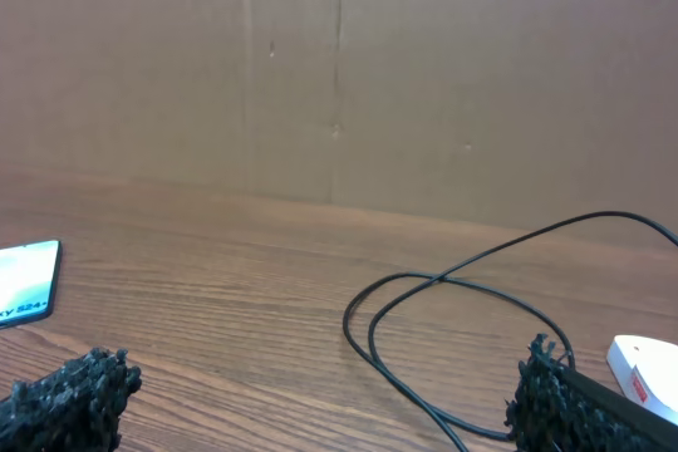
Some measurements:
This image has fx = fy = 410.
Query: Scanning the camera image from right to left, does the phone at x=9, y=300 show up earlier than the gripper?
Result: No
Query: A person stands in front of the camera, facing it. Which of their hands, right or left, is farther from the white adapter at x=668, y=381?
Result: Right
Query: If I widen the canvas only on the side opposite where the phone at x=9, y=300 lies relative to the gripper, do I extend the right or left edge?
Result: Right
